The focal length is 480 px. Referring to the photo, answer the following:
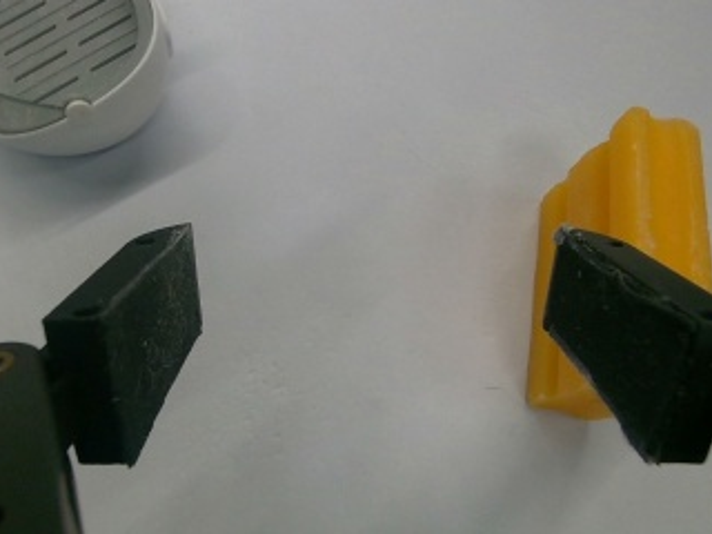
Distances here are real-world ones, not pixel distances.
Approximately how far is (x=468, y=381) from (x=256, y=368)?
0.087m

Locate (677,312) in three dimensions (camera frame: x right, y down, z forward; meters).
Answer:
(0.049, 0.007, 0.074)

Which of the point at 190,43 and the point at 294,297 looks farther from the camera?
the point at 190,43

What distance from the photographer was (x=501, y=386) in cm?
20.4

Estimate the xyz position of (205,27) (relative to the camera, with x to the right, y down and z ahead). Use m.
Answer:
(-0.083, -0.132, 0.264)

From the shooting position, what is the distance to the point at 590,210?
194 millimetres

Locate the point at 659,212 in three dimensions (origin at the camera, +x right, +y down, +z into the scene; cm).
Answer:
(10.4, -1.9, 16.8)

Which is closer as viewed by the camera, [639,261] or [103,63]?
[639,261]

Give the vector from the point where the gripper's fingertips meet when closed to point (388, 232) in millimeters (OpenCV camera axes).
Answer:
(8, -18, 115)

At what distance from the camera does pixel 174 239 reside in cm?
9.5

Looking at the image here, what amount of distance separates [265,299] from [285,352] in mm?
25

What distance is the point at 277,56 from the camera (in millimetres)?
262

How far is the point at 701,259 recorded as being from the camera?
0.534 feet

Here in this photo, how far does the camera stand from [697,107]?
0.290 metres

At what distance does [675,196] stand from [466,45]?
16.3 cm

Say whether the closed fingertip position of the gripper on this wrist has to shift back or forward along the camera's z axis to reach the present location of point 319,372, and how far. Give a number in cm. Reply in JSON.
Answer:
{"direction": "forward", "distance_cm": 8.3}

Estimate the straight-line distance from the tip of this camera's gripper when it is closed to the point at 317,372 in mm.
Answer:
95

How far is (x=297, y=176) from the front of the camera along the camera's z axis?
0.762 feet

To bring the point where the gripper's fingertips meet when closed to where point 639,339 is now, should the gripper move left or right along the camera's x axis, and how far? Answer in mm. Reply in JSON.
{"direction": "right", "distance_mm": 40}

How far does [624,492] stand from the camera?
0.193 m

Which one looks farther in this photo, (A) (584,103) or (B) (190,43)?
(A) (584,103)

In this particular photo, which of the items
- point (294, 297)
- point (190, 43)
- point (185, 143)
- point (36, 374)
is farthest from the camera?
point (190, 43)

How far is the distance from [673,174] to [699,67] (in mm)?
185

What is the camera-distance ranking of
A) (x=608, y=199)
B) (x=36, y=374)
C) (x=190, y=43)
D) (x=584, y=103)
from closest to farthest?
(x=36, y=374) < (x=608, y=199) < (x=190, y=43) < (x=584, y=103)

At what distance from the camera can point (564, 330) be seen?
0.100 meters

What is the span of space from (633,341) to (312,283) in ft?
0.476
